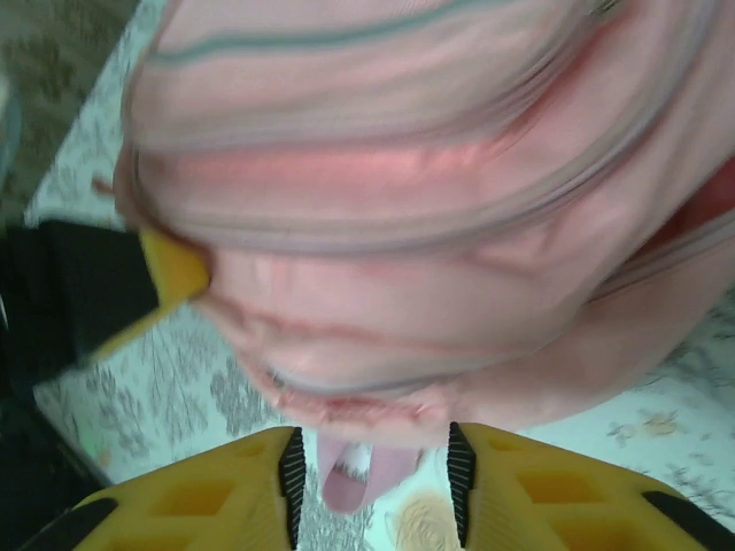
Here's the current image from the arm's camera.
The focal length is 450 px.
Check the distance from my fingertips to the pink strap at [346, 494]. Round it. About 7 in.
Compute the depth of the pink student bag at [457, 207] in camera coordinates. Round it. About 5 in.
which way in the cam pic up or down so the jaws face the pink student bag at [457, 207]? Up.
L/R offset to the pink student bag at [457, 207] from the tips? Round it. 1 in right.
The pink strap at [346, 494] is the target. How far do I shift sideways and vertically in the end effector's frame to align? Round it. 1 in left; 6 in down.
